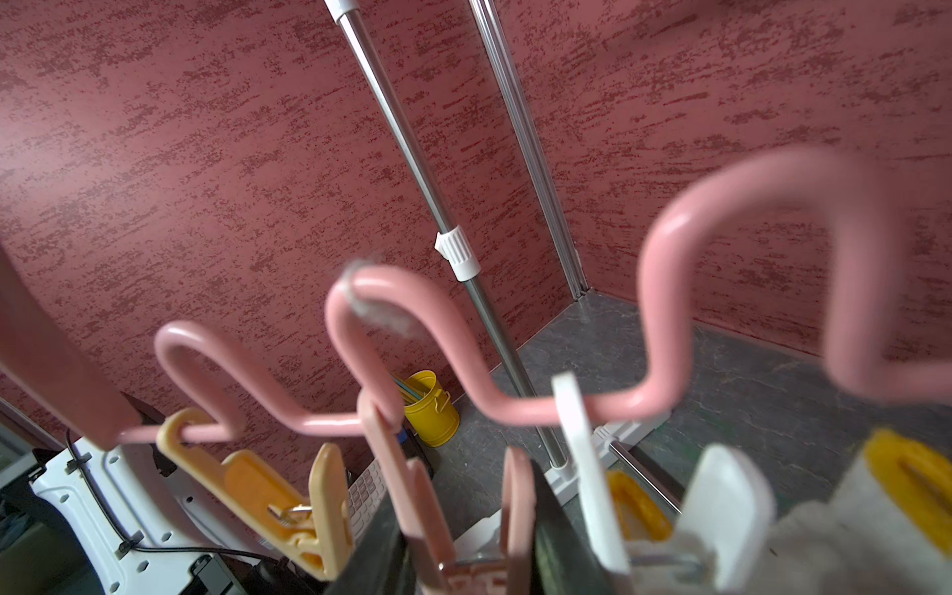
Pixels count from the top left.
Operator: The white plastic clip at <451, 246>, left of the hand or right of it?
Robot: left
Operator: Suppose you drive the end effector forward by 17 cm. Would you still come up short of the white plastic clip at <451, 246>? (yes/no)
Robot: yes
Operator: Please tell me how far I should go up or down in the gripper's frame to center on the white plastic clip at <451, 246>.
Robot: 2.3 cm down
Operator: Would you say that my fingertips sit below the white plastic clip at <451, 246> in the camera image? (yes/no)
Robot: yes
